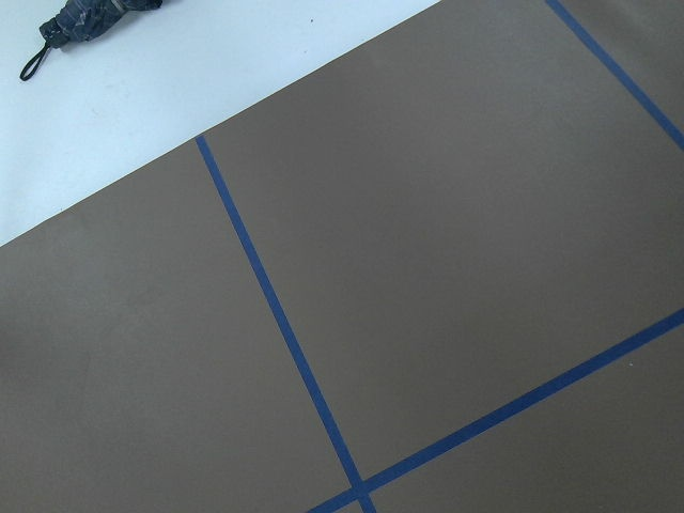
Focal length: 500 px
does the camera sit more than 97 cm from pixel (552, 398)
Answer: No
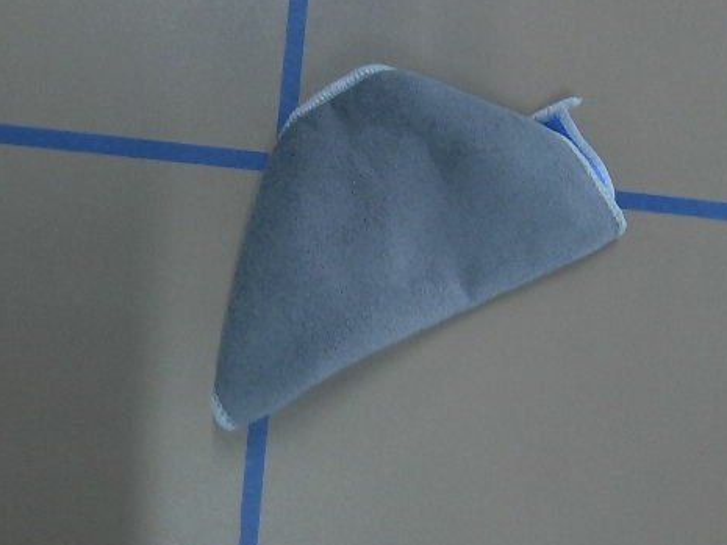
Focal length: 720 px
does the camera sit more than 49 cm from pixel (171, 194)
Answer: No
